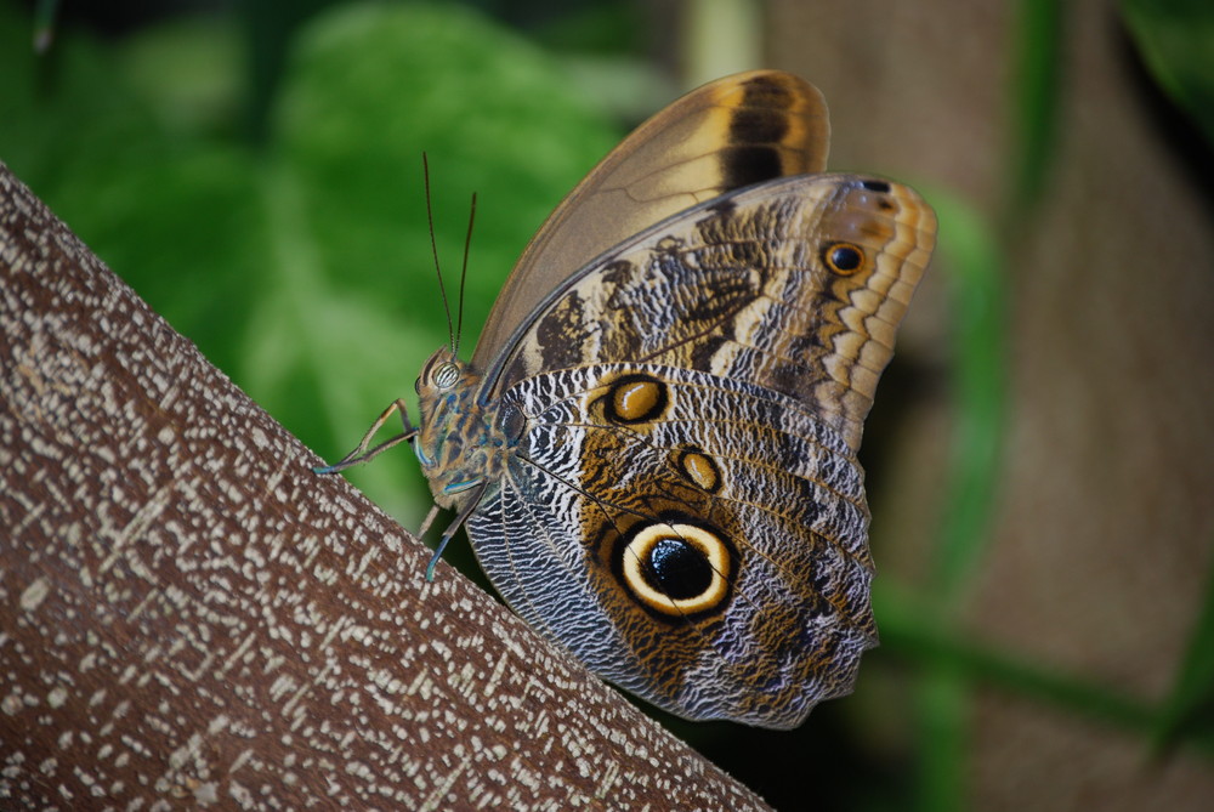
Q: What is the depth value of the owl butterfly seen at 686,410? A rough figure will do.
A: Approximately 23 centimeters.
